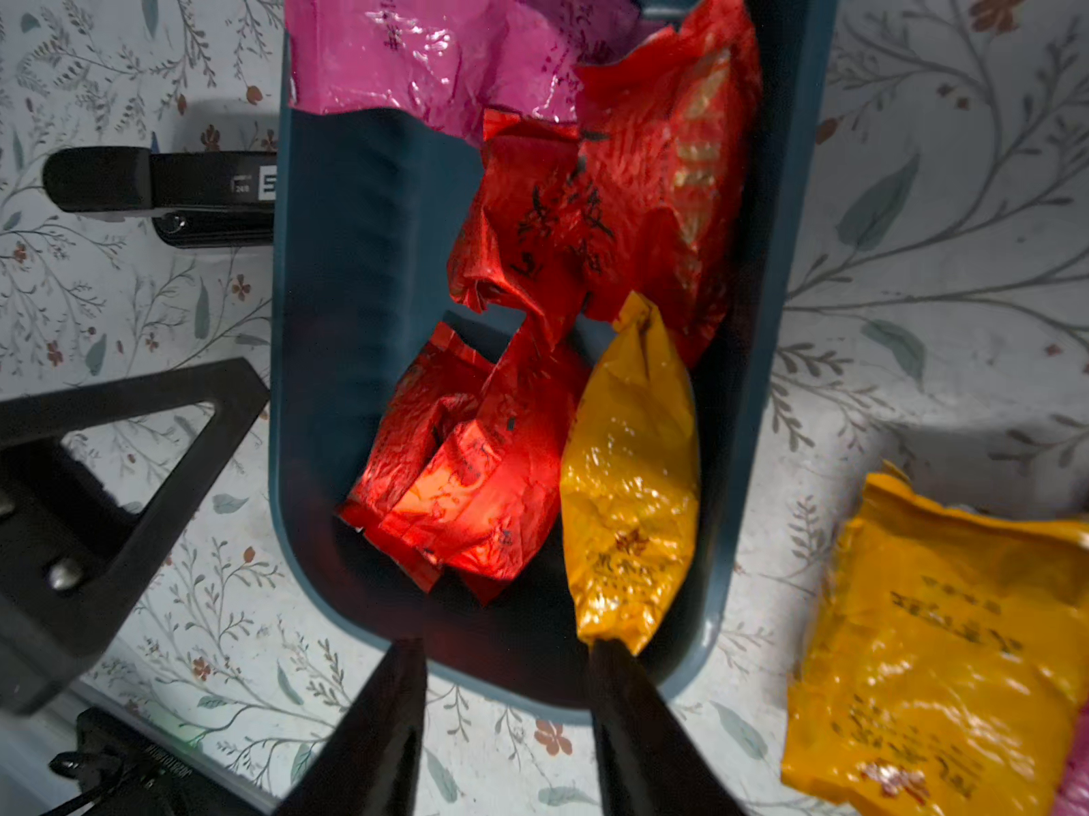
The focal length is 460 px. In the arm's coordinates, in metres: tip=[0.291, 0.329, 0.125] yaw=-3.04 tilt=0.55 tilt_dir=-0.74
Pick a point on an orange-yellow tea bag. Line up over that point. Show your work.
Orange-yellow tea bag: pixel (629, 470)
Going straight down, the gripper lands at: (580, 562)
Gap right in the picture ≈ 0.015 m
Gap up in the picture ≈ 0.030 m
Picture right, in the arm's axes = (cos(yaw), sin(yaw)) = (cos(-3.04), sin(-3.04)) = (-0.995, -0.101)
Picture up, in the arm's axes = (-sin(yaw), cos(yaw)) = (0.101, -0.995)
Move = gap right × picture right + gap up × picture up = 0.015 × (-0.995, -0.101) + 0.030 × (0.101, -0.995) = (-0.012, -0.031) m
Target = tip + move = (0.291, 0.329) + (-0.012, -0.031) = (0.279, 0.298) m
Length of the move = √((-0.012)² + (-0.031)²) = 0.033 m
Already lined up (within 0.02 m)? 0.033 ≥ 0.02, so no
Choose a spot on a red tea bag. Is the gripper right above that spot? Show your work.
Red tea bag: pixel (665, 106)
Going straight down, the gripper lands at: (580, 562)
Gap right in the picture ≈ 0.023 m
Gap up in the picture ≈ 0.121 m
Picture right, in the arm's axes = (cos(yaw), sin(yaw)) = (cos(-3.04), sin(-3.04)) = (-0.995, -0.101)
Picture up, in the arm's axes = (-sin(yaw), cos(yaw)) = (0.101, -0.995)
Move = gap right × picture right + gap up × picture up = 0.023 × (-0.995, -0.101) + 0.121 × (0.101, -0.995) = (-0.011, -0.123) m
Target = tip + move = (0.291, 0.329) + (-0.011, -0.123) = (0.280, 0.206) m
Length of the move = √((-0.011)² + (-0.123)²) = 0.123 m
Lined up (within 0.02 m)? 0.123 ≥ 0.02, so no
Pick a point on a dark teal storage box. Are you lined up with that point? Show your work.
Dark teal storage box: pixel (379, 180)
Going straight down, the gripper lands at: (580, 562)
Gap right in the picture ≈ -0.099 m
Gap up in the picture ≈ 0.134 m
Picture right, in the arm's axes = (cos(yaw), sin(yaw)) = (cos(-3.04), sin(-3.04)) = (-0.995, -0.101)
Picture up, in the arm's axes = (-sin(yaw), cos(yaw)) = (0.101, -0.995)
Move = gap right × picture right + gap up × picture up = -0.099 × (-0.995, -0.101) + 0.134 × (0.101, -0.995) = (0.112, -0.123) m
Target = tip + move = (0.291, 0.329) + (0.112, -0.123) = (0.403, 0.206) m
Length of the move = √(0.112² + (-0.123)²) = 0.166 m
Lined up (within 0.02 m)? 0.166 ≥ 0.02, so no
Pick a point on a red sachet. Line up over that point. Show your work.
Red sachet: pixel (438, 387)
Going straight down, the gripper lands at: (580, 562)
Gap right in the picture ≈ -0.067 m
Gap up in the picture ≈ 0.050 m
Picture right, in the arm's axes = (cos(yaw), sin(yaw)) = (cos(-3.04), sin(-3.04)) = (-0.995, -0.101)
Picture up, in the arm's axes = (-sin(yaw), cos(yaw)) = (0.101, -0.995)
Move = gap right × picture right + gap up × picture up = -0.067 × (-0.995, -0.101) + 0.050 × (0.101, -0.995) = (0.072, -0.043) m
Target = tip + move = (0.291, 0.329) + (0.072, -0.043) = (0.363, 0.286) m
Length of the move = √(0.072² + (-0.043)²) = 0.084 m
Already lined up (within 0.02 m)? 0.084 ≥ 0.02, so no
